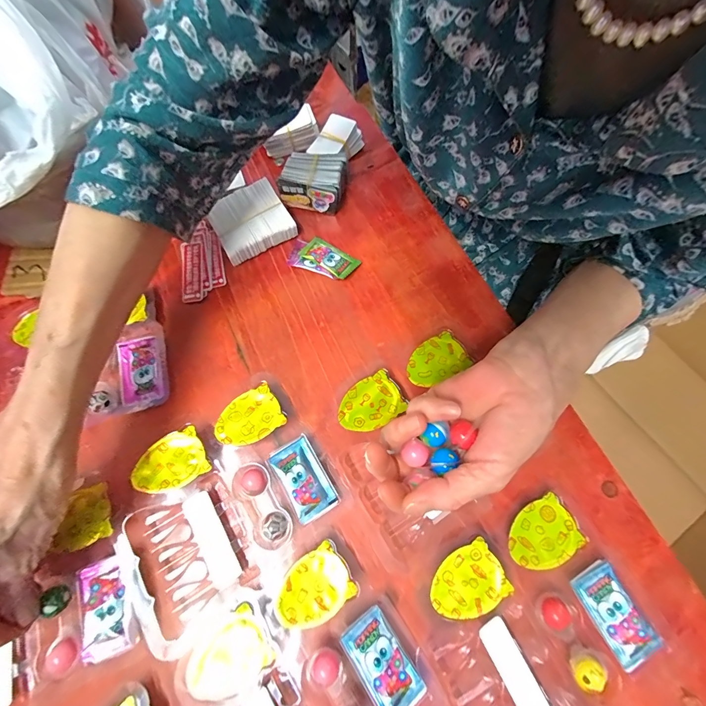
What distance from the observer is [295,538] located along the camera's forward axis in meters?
0.24

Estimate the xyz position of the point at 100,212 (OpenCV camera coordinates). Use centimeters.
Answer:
(-15.0, -8.3, 19.9)

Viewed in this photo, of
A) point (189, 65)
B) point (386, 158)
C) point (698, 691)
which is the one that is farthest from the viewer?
point (386, 158)

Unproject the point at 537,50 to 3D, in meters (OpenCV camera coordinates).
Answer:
(0.093, -0.153, 0.170)

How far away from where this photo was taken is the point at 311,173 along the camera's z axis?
0.32 m

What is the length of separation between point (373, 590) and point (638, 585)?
0.623ft

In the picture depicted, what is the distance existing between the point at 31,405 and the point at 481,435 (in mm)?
255

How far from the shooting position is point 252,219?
319 mm

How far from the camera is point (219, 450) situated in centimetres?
28.2

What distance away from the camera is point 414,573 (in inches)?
9.65

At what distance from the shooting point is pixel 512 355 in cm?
20.8

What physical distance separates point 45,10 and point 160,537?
0.41 m

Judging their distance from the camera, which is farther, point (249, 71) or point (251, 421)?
point (251, 421)

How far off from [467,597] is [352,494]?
3.96 inches

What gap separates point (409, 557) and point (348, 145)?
0.39 meters

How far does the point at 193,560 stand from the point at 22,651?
0.12 metres

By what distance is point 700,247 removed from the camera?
0.680 ft

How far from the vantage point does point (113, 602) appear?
0.750 ft

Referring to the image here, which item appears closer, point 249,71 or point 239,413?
point 249,71

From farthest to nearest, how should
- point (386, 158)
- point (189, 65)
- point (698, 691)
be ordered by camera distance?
point (386, 158), point (698, 691), point (189, 65)

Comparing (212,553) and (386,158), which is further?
(386,158)

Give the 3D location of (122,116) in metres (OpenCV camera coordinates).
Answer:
(-0.135, -0.138, 0.196)

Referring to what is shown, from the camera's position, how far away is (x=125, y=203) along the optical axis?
0.20m
